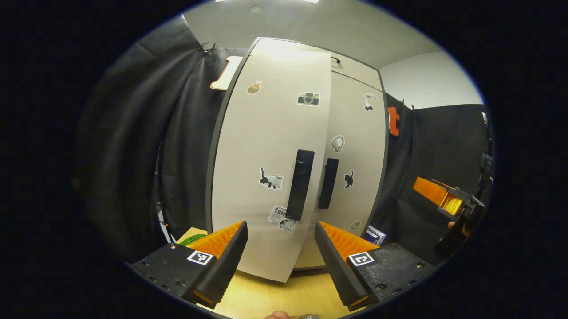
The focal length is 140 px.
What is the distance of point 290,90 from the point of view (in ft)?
0.785

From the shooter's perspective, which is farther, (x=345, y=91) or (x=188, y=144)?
(x=188, y=144)

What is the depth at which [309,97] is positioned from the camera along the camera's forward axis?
23.6 cm

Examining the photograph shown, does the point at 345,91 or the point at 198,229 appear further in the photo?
the point at 198,229

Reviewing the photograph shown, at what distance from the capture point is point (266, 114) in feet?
0.787

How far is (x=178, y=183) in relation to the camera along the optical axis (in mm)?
571

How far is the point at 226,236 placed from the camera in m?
0.102

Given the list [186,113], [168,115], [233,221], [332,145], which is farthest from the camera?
[186,113]

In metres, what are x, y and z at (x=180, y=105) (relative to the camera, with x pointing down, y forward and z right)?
(-0.339, 0.545, -0.545)

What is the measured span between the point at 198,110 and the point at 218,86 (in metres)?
0.183

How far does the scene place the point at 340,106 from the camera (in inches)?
11.14

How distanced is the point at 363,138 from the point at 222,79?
0.755 m

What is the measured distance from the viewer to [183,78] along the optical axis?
19.85 inches

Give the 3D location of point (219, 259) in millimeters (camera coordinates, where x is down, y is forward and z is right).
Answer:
(73, 64, -42)

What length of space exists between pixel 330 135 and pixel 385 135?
175 mm

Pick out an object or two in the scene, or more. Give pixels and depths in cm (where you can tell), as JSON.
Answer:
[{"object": "yellow wooden table", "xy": [275, 297]}, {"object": "small blue-white box", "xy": [376, 235], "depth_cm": 32.5}, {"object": "pale cabinet", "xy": [350, 75]}]

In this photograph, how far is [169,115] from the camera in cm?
50.2

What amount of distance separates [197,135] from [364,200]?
0.747 m
